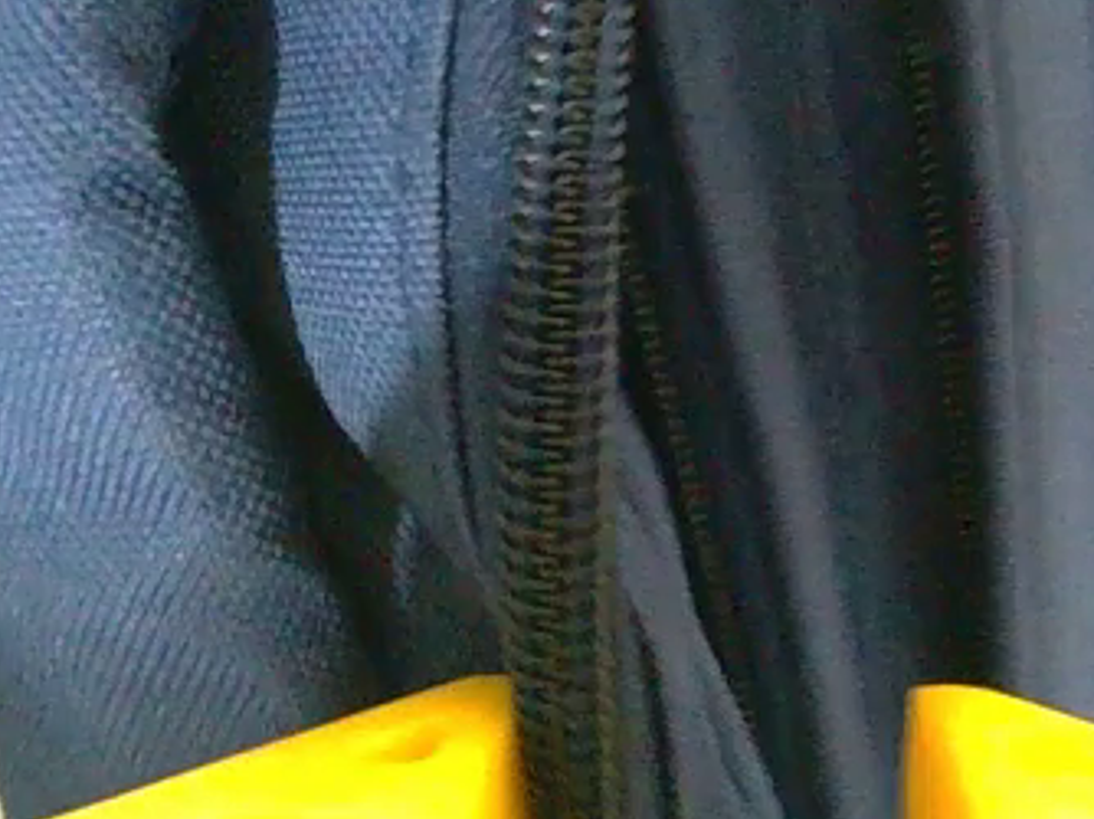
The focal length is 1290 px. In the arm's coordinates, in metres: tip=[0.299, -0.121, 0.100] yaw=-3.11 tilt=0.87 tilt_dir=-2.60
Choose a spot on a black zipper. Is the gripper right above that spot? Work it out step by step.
Black zipper: at (574, 329)
Going straight down, the gripper lands at: (707, 741)
Offset right in the picture ≈ -0.016 m
Offset up in the picture ≈ 0.033 m
Picture right, in the arm's axes = (cos(yaw), sin(yaw)) = (cos(-3.11), sin(-3.11)) = (-1.000, -0.032)
Picture up, in the arm's axes = (-sin(yaw), cos(yaw)) = (0.032, -1.000)
Move = offset right × picture right + offset up × picture up = -0.016 × (-1.000, -0.032) + 0.033 × (0.032, -1.000) = (0.017, -0.032) m
Goal = tip + move = (0.299, -0.121) + (0.017, -0.032) = (0.316, -0.153) m
Distance to move = √(0.017² + (-0.032)²) = 0.036 m
Lined up (within 0.02 m)? 0.036 ≥ 0.02, so no
